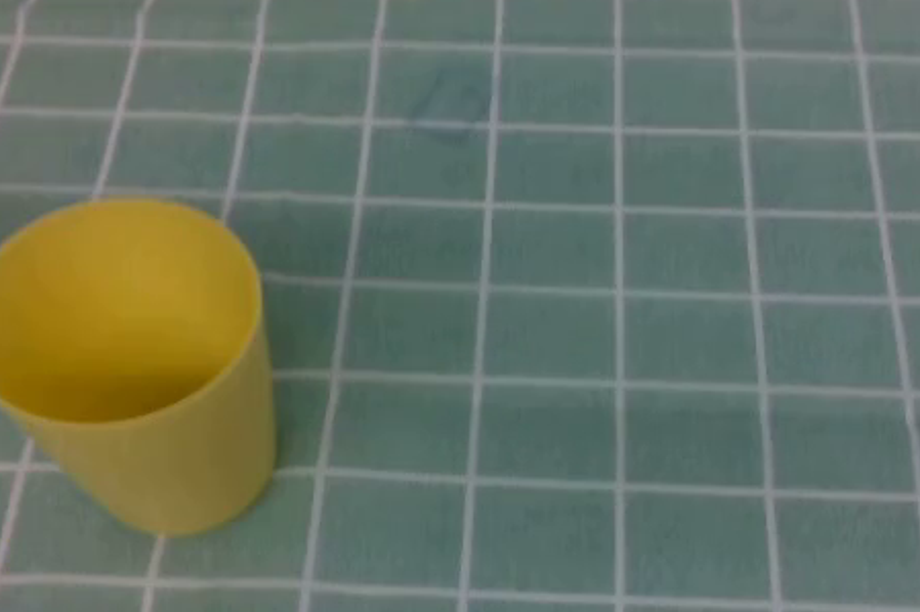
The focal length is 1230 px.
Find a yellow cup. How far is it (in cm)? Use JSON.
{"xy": [132, 369], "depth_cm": 40.2}
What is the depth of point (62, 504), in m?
0.40
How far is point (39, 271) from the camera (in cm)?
35.3
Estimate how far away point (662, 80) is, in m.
0.50
